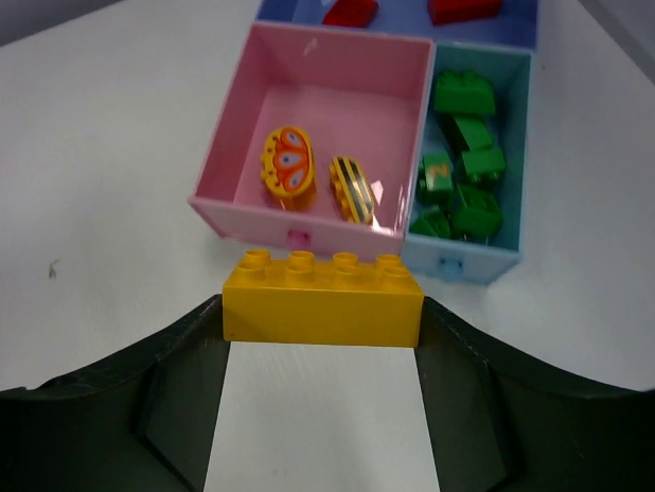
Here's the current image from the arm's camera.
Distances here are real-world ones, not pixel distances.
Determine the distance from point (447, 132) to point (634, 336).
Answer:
About 8.3 inches.
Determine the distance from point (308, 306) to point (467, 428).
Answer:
About 2.3 inches.
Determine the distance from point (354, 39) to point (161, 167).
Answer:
About 8.0 inches.
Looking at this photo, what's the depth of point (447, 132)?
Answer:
About 14.0 inches.
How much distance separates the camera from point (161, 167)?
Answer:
About 15.0 inches.
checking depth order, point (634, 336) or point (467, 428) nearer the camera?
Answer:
Point (467, 428).
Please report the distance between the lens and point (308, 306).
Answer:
About 5.1 inches.
